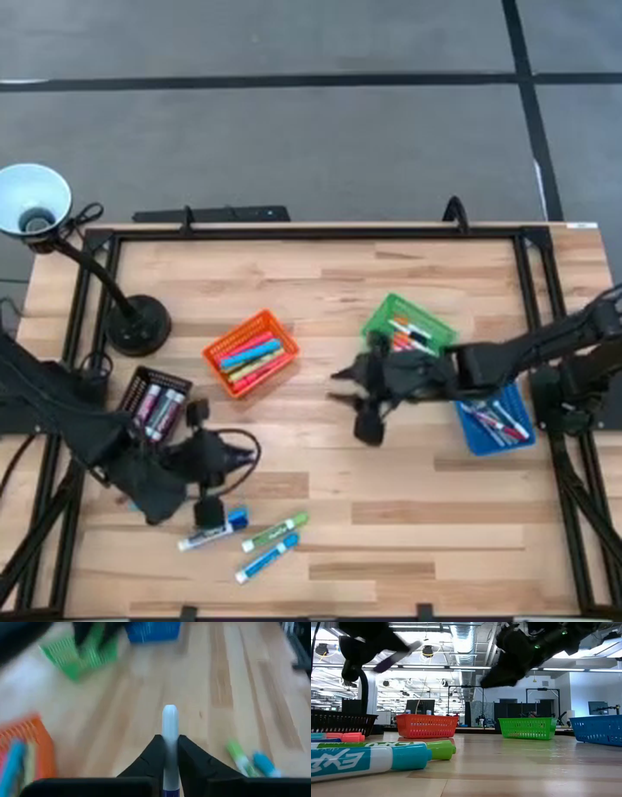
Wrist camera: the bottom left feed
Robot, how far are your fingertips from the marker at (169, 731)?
13 mm

